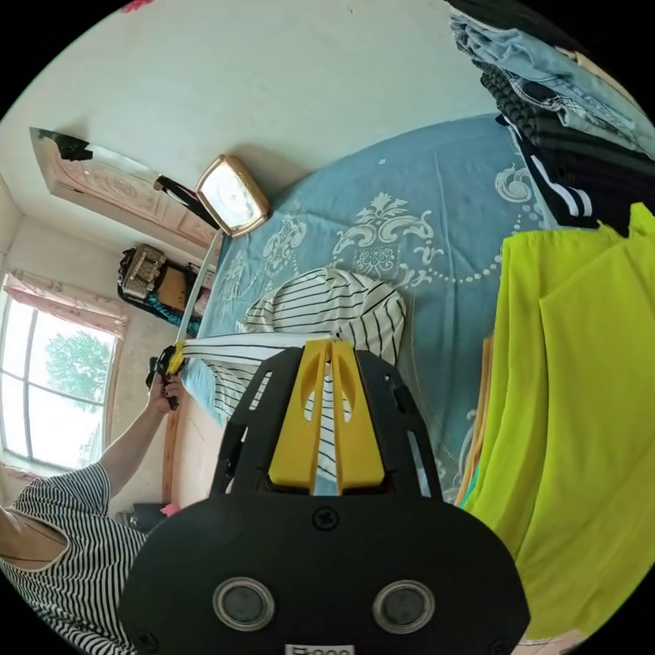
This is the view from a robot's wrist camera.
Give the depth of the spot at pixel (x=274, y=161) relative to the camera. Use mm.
Around 874 mm
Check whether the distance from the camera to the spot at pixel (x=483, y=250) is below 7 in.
Nope
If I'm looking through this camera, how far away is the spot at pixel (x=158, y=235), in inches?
Around 75.2 in
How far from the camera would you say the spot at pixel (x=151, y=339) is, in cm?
Around 286.5 cm
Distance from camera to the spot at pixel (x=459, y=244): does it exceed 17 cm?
Yep
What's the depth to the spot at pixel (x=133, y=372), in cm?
Around 265.5 cm
